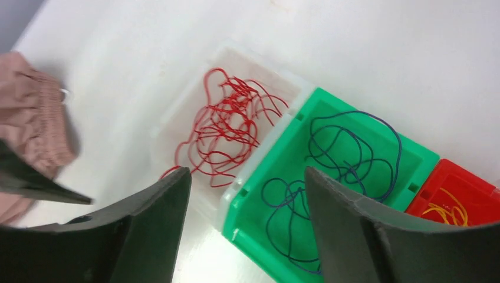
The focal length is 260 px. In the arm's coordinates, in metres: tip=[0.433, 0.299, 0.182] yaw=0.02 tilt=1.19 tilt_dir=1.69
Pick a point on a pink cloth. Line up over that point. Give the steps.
Pink cloth: pixel (32, 106)
Going straight down, the gripper lands at: (277, 195)
Error right in the image ≈ -0.369 m
Error up in the image ≈ 0.136 m
Image right, in the arm's axes = (cos(yaw), sin(yaw)) = (cos(0.02), sin(0.02)) = (1.000, 0.020)
Image up, in the arm's axes = (-sin(yaw), cos(yaw)) = (-0.020, 1.000)
Move = error right * image right + error up * image up = -0.369 * (1.000, 0.020) + 0.136 * (-0.020, 1.000) = (-0.372, 0.129) m
New position = tip + move = (0.433, 0.299) + (-0.372, 0.129) = (0.061, 0.428) m
Distance to move = sqrt((-0.372)^2 + 0.129^2) = 0.394 m
Lined up already (within 0.02 m)? 0.394 >= 0.02, so no
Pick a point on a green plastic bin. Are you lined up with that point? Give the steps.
Green plastic bin: pixel (287, 147)
Going straight down, the gripper lands at: (277, 195)
Error right in the image ≈ 0.018 m
Error up in the image ≈ 0.039 m
Image right, in the arm's axes = (cos(yaw), sin(yaw)) = (cos(0.02), sin(0.02)) = (1.000, 0.020)
Image up, in the arm's axes = (-sin(yaw), cos(yaw)) = (-0.020, 1.000)
Move = error right * image right + error up * image up = 0.018 * (1.000, 0.020) + 0.039 * (-0.020, 1.000) = (0.017, 0.039) m
New position = tip + move = (0.433, 0.299) + (0.017, 0.039) = (0.450, 0.338) m
Distance to move = sqrt(0.017^2 + 0.039^2) = 0.043 m
Lined up (within 0.02 m)? 0.043 >= 0.02, so no
